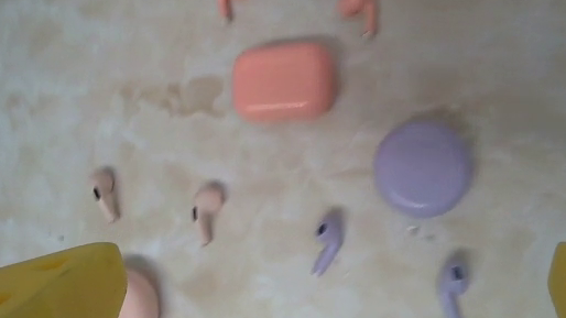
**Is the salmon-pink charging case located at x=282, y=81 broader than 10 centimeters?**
No

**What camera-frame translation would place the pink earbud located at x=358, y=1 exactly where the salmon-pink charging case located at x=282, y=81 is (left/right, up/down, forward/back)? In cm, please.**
left by 4.3 / down by 4.7 / back by 0.8

